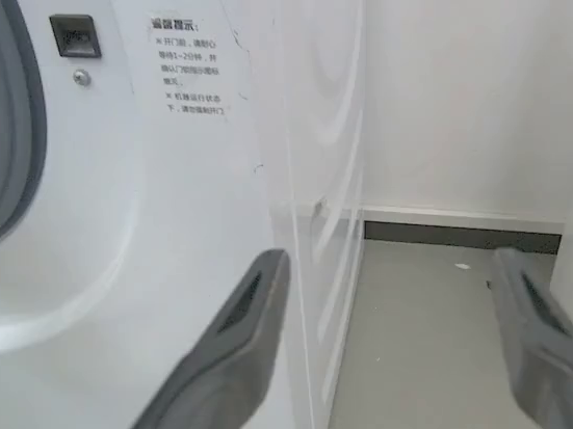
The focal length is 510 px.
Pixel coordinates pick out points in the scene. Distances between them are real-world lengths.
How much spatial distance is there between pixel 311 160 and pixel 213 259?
11.9 cm

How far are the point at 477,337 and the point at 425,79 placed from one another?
1.294 feet

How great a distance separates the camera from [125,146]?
325 millimetres

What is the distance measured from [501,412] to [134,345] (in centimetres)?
45.7

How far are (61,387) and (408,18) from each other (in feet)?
1.992

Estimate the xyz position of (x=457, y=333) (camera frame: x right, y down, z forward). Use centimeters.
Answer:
(25.4, 17.9, 73.0)

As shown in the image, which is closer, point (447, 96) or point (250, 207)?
point (250, 207)

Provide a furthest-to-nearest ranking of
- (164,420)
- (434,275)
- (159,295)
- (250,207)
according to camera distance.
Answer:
(434,275)
(159,295)
(250,207)
(164,420)

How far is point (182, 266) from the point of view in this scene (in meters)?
0.342

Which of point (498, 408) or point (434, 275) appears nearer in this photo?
point (498, 408)

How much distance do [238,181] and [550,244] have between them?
0.732 m

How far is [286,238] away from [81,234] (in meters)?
0.142

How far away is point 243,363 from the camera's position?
86 millimetres

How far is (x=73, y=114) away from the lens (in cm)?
32.5

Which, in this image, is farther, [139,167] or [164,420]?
[139,167]

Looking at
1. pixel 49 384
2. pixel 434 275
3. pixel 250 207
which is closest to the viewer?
pixel 250 207

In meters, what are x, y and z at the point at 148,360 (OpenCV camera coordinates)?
(-0.102, 0.111, 0.406)

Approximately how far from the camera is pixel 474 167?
805 mm

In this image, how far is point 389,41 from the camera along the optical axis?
28.92 inches

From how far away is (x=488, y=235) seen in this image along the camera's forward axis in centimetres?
86.9

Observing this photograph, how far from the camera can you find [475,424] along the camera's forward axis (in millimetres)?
594

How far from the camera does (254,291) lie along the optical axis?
0.102 meters

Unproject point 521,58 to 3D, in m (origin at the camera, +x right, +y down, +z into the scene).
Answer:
(0.332, -0.224, 0.689)
